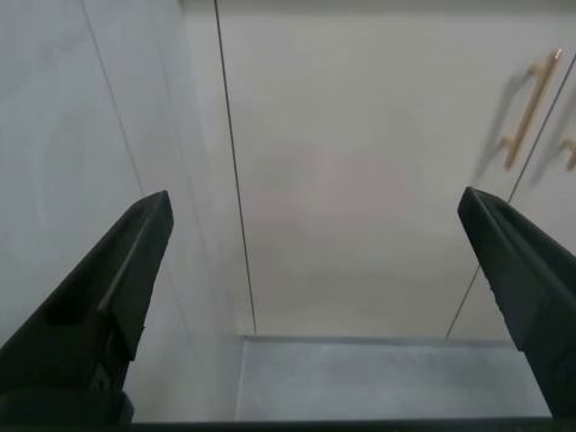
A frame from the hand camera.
In camera coordinates, the spot at (415, 157) has a depth of 0.47 m.
The direct distance between the spot at (413, 277) and the spot at (349, 396) works out to 0.37 m.
The photo places the spot at (413, 277) at a depth of 0.61 m.
Looking through the camera, the spot at (425, 276) is about 0.61 m away.
